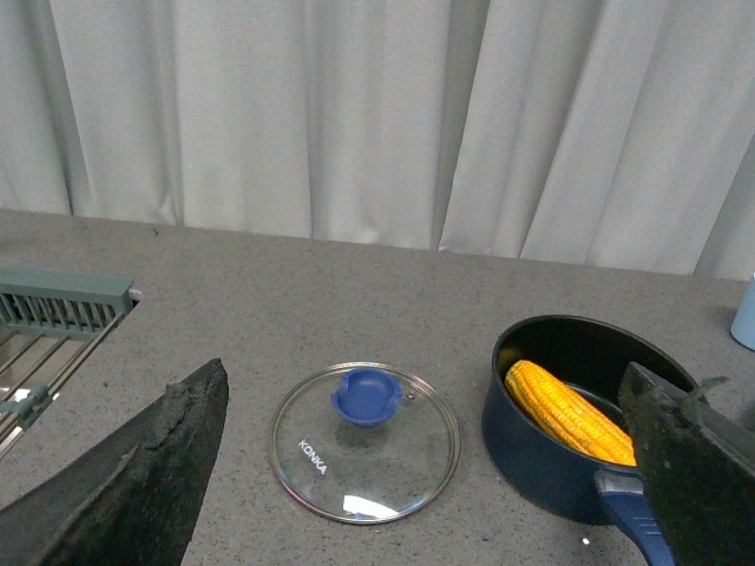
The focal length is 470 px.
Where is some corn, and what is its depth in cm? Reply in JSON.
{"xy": [551, 403], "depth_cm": 39.1}
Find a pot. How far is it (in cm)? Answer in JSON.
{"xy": [588, 353], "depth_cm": 46.3}
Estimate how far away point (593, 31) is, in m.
0.54
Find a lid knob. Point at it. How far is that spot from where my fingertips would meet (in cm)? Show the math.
Where the fingertips would meet: at (424, 375), depth ≈ 10.2 cm
Lid knob: at (368, 395), depth ≈ 40.9 cm
Forward = object depth − fingertip depth = 40.9 − 10.2 = 30.7 cm
Right of the fingertips ≈ -1.7 cm
Down from the fingertips ≈ 7.3 cm
Straight-line distance = √(forward² + right² + down²) = √(30.7² + (-1.7)² + 7.3²) = 31.6 cm
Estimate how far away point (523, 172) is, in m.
0.66
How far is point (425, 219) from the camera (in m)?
0.70
